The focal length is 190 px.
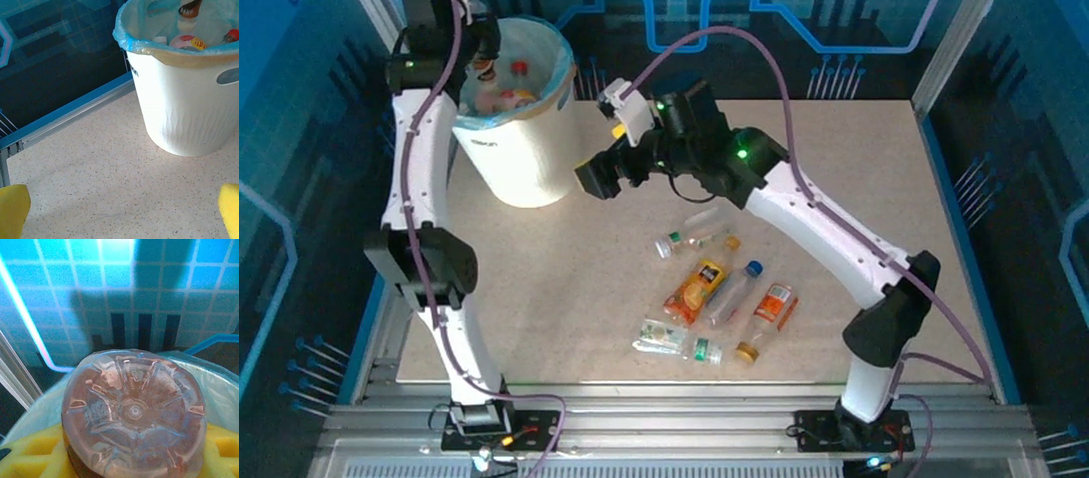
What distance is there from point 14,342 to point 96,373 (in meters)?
0.352

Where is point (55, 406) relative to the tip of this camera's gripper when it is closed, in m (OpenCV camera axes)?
(-0.071, 0.015, 0.107)

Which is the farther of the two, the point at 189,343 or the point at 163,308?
the point at 189,343

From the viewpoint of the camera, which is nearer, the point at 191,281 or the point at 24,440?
the point at 24,440

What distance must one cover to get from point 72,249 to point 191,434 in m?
0.245

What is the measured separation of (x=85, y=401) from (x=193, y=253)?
0.227 m

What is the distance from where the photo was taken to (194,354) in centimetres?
34.2

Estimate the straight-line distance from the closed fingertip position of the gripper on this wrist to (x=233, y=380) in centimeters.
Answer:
14.7

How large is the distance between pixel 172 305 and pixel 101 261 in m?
0.113

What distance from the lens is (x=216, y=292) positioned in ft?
0.823

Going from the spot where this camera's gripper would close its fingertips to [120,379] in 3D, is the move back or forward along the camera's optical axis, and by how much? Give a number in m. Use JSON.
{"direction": "back", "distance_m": 0.020}

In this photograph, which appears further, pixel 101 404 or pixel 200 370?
pixel 200 370

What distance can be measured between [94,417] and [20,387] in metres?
0.425

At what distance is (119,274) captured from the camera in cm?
25.1

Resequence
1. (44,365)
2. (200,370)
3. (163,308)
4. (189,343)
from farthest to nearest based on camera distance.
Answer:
(44,365) → (189,343) → (163,308) → (200,370)

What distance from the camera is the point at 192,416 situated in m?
0.065

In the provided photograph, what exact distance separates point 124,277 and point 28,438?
229 mm

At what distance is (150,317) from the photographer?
0.295m

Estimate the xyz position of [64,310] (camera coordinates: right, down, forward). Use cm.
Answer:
(-8.5, -7.4, 30.3)

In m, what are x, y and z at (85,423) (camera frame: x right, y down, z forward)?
(-0.011, 0.021, 0.064)

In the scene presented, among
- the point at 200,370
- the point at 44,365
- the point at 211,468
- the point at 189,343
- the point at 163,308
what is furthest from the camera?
the point at 44,365

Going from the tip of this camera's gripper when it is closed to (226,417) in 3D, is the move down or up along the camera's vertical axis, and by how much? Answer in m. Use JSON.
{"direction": "down", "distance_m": 0.025}

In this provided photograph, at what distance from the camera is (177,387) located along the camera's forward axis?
0.236 feet

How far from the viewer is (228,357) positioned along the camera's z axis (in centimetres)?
33.7

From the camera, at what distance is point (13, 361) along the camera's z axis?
392 mm

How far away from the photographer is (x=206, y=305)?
0.268 m

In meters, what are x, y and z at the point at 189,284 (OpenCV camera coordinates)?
(0.093, -0.097, 0.248)
